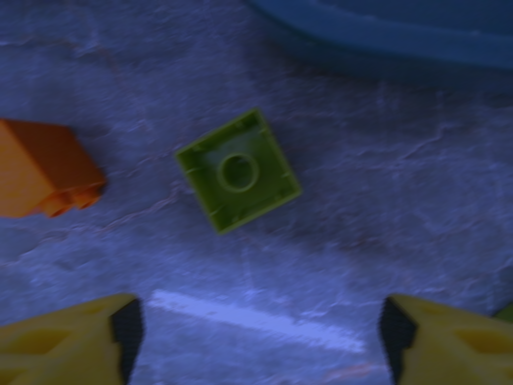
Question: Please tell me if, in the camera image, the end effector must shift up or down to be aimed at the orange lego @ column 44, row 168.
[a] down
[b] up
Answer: b

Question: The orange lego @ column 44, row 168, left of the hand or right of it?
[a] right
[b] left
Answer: b

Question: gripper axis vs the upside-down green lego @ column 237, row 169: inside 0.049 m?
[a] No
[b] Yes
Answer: b

